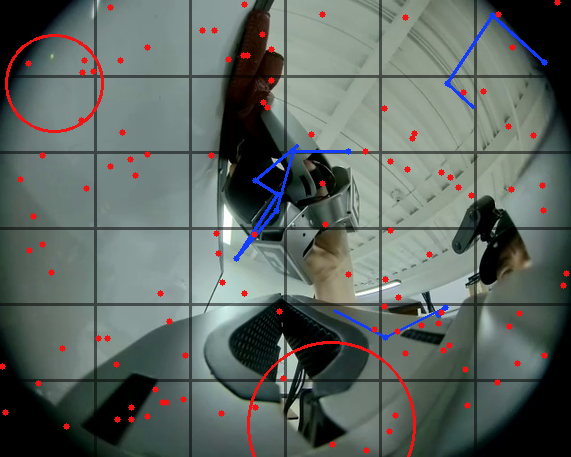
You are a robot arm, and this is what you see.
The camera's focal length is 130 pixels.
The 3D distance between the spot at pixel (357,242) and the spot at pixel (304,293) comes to 1794 millimetres.
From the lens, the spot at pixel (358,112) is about 785 millimetres away.
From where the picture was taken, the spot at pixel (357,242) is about 1955 millimetres away.
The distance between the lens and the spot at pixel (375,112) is 741 millimetres.
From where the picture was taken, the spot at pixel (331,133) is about 890 millimetres away.
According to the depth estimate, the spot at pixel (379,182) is 1169 millimetres from the camera.
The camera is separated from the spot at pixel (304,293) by 2946 millimetres.
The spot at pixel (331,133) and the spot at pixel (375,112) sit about 414 millimetres from each other.
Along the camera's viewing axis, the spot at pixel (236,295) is 2394 millimetres out.
